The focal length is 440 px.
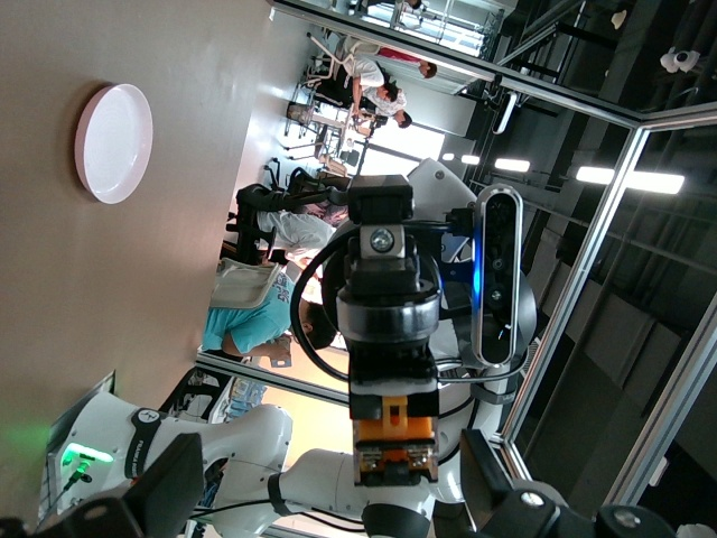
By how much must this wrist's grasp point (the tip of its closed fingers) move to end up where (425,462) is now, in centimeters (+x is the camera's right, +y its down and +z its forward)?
(5.4, 6.9, 13.7)

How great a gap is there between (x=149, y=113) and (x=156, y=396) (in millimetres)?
798

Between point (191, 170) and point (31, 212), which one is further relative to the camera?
point (191, 170)

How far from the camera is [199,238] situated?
117.1 cm

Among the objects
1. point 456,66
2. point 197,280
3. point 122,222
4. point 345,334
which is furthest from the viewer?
point 197,280

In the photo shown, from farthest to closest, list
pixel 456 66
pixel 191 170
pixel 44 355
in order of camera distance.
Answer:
pixel 456 66
pixel 191 170
pixel 44 355

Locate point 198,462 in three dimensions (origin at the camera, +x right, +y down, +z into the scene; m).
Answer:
(-0.056, 0.064, 0.147)

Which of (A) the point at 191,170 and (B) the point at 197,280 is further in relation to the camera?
(B) the point at 197,280

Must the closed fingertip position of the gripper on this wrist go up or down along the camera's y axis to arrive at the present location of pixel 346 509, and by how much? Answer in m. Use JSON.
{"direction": "down", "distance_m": 0.309}

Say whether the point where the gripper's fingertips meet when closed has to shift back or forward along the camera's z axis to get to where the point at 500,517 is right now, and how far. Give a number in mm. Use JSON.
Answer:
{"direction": "back", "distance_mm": 65}

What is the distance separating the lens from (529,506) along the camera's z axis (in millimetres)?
102

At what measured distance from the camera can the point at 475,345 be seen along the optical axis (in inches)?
13.02

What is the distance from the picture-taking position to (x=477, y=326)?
1.079ft

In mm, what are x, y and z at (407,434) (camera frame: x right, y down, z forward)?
(31, 110, 296)

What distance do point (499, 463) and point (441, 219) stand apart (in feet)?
0.975

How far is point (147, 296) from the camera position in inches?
37.30

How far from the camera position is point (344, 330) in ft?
0.912

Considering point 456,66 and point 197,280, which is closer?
point 456,66

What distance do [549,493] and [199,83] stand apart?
0.923 meters

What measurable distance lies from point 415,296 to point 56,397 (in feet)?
2.360

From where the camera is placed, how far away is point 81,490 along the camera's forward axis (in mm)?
781

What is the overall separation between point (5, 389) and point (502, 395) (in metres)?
0.648

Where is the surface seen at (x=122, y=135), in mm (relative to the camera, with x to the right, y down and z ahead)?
(-371, -215, 666)

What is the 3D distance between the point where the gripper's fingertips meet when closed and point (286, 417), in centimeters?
75.2

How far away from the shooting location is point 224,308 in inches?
83.54

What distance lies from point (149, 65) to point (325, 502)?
757 mm

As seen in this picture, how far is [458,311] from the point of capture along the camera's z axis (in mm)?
346
